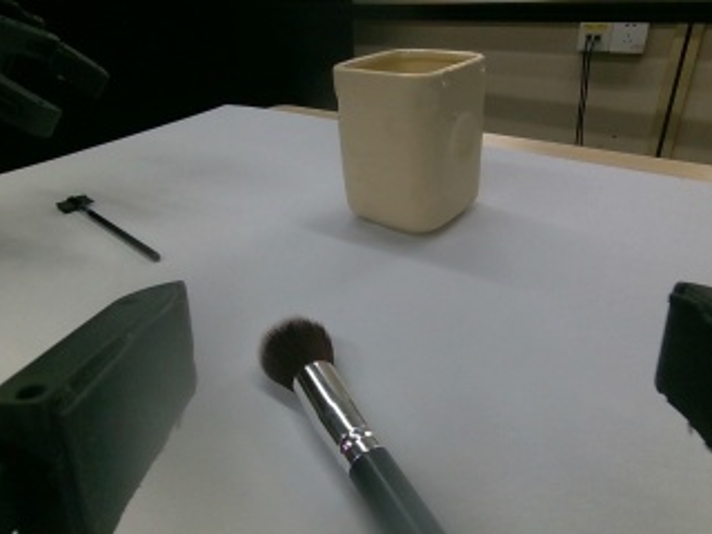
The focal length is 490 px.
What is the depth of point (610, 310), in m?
0.257
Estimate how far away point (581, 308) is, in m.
0.260
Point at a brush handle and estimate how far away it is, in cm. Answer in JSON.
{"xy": [381, 483], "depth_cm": 16.3}
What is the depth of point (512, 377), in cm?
22.1
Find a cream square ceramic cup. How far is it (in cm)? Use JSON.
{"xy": [410, 92], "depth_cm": 28.1}
